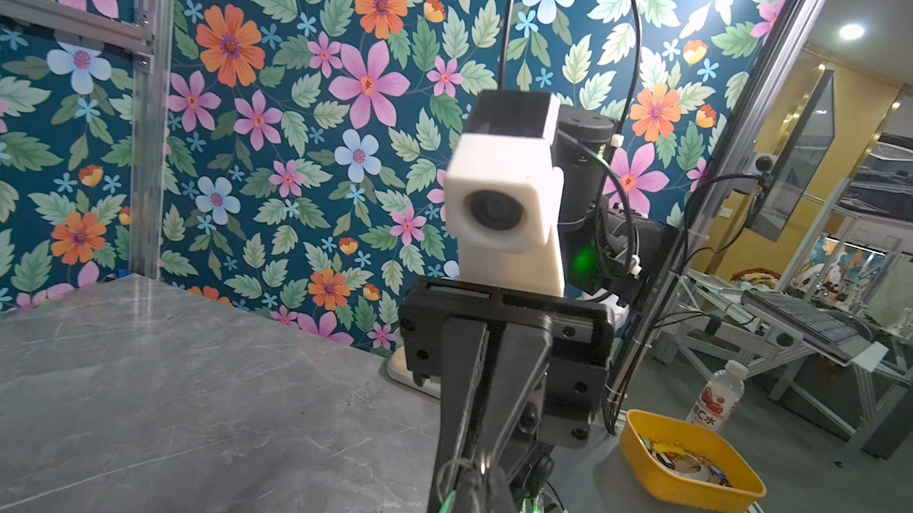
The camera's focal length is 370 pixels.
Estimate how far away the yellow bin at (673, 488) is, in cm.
64.2
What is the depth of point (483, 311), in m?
0.17
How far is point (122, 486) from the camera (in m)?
0.39
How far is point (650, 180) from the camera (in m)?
0.68
